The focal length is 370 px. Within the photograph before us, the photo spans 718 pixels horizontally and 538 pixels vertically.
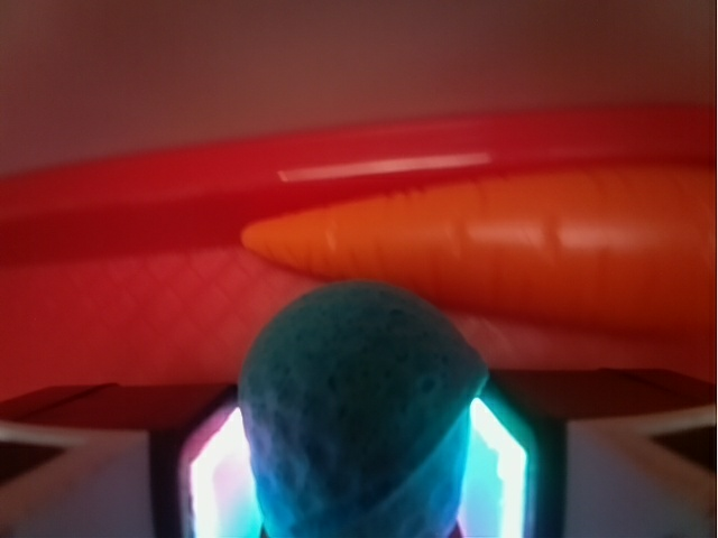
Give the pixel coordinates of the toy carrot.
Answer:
(504, 248)

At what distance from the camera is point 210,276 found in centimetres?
9.2

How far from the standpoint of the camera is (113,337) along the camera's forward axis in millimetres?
94

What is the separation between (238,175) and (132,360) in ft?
0.177

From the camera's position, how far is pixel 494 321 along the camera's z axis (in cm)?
7.6

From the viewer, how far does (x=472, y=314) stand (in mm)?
76

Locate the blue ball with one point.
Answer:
(357,415)

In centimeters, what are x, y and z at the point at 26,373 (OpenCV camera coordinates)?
(-8.8, 2.8, 9.6)

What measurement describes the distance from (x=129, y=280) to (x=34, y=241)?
34 mm

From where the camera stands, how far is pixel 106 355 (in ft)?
0.306

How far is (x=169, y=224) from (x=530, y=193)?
0.084 metres

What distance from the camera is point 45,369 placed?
9.6cm

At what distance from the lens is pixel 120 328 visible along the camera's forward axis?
94mm

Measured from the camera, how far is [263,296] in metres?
0.089

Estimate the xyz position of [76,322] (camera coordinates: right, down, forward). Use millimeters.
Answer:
(-72, 13, 96)
